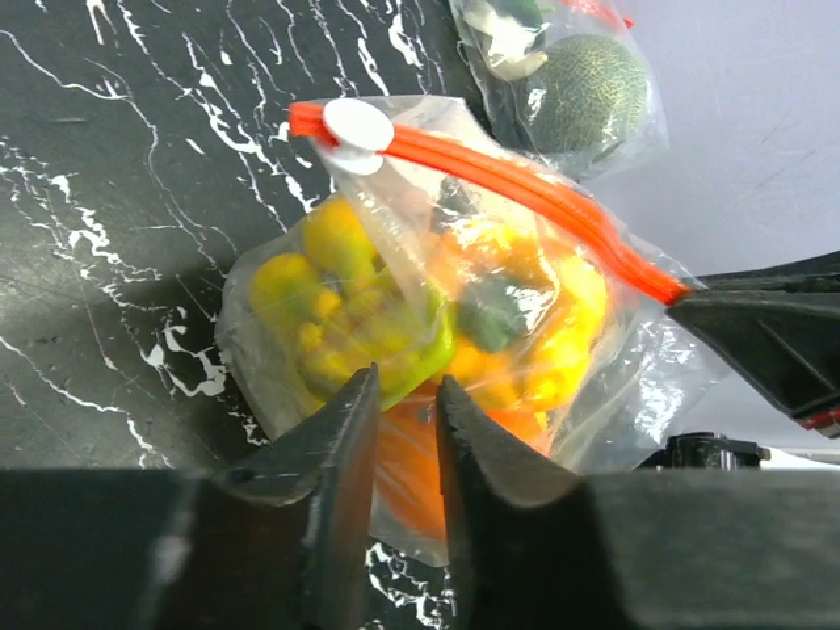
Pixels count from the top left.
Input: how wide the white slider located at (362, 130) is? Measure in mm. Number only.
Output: 17
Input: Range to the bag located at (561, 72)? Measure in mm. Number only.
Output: 453
